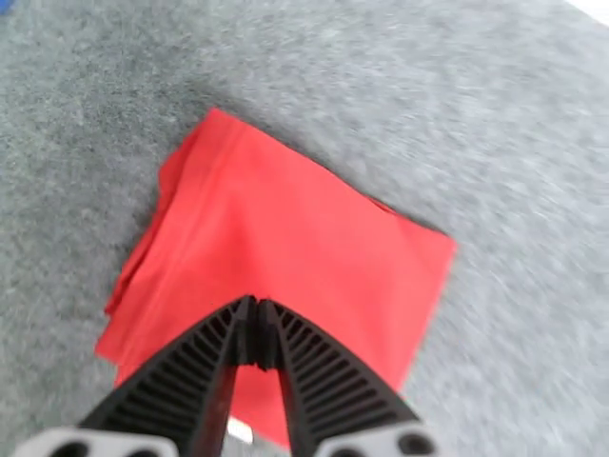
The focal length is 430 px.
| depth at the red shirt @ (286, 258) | 235 millimeters |
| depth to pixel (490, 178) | 291 millimeters |
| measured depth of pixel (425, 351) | 272 millimeters |
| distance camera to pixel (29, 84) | 263 millimeters |
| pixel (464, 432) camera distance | 269 millimeters |
